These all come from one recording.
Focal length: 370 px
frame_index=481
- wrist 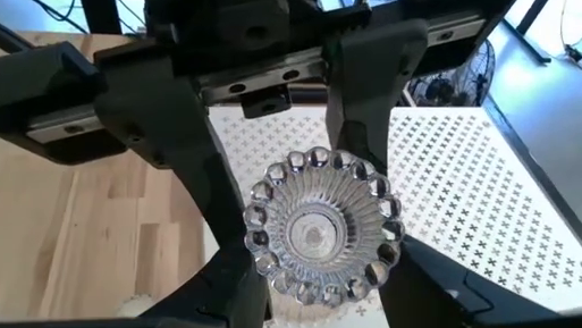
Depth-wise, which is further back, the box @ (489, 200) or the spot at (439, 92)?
The spot at (439, 92)
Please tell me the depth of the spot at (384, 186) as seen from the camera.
89mm
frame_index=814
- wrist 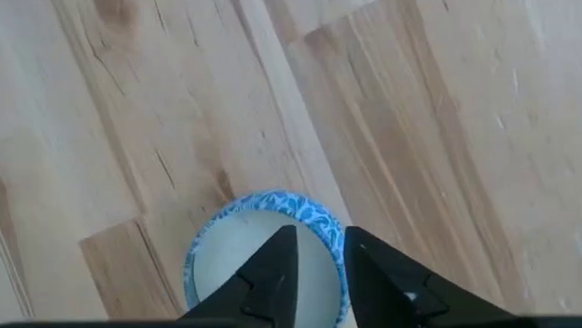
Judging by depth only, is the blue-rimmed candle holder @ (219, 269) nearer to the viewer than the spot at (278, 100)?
Yes
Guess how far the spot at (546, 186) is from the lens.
135mm
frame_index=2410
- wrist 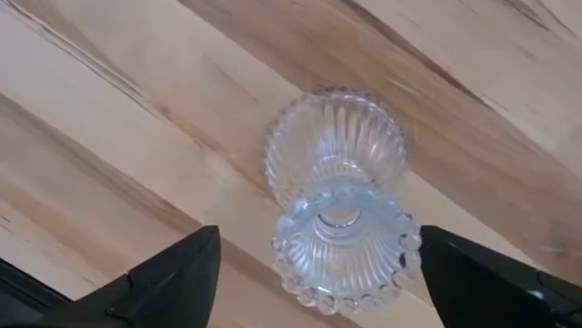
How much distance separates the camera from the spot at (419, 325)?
206mm
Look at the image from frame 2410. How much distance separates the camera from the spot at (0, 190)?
207mm
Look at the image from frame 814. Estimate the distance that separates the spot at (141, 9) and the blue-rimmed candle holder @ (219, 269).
123mm
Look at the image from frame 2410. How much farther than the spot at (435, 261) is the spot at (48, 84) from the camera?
89mm
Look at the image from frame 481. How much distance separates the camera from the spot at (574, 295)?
277mm
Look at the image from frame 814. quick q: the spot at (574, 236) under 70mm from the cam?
No
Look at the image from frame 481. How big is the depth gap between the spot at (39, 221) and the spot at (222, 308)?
363mm
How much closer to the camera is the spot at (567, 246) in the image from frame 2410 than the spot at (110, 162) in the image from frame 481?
311mm
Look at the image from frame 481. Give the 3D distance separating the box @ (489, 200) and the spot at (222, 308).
333mm
